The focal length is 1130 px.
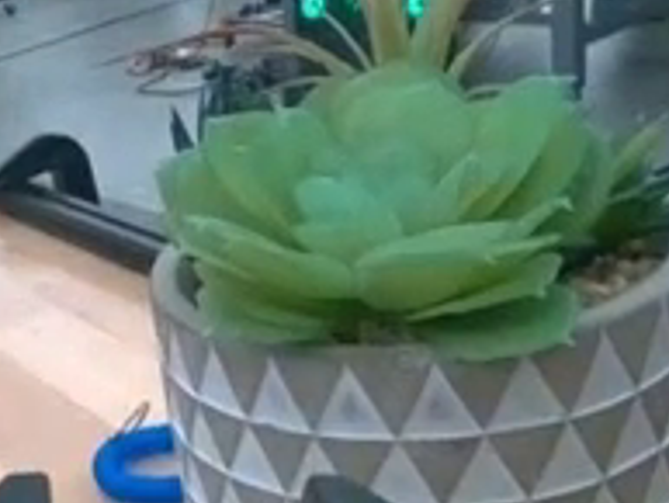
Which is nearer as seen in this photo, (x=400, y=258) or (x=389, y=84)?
(x=400, y=258)

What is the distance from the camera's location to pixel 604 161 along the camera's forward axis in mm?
240

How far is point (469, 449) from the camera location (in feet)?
0.779

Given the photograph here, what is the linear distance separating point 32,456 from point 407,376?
0.263 metres

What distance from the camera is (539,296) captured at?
225 millimetres

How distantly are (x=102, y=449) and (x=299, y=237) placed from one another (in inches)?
8.86

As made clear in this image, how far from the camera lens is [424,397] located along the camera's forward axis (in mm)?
234

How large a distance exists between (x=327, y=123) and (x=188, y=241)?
1.92 inches

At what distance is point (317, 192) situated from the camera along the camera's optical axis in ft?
0.787

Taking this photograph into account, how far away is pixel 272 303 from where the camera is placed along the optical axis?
239 millimetres

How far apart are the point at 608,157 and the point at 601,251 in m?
0.020

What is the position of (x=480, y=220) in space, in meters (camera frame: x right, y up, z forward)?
(0.027, 0.006, 0.235)

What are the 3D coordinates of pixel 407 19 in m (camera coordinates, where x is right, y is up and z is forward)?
(0.016, 0.057, 0.300)

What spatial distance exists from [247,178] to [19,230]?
0.513 metres

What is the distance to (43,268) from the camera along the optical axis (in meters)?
0.653

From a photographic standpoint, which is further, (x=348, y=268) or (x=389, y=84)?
(x=389, y=84)

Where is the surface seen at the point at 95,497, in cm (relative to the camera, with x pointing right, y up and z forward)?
(-9.0, -9.3, 41.7)

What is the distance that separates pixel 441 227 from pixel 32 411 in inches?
11.99

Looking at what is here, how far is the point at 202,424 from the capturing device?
0.865 feet

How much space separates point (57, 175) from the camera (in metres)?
0.768
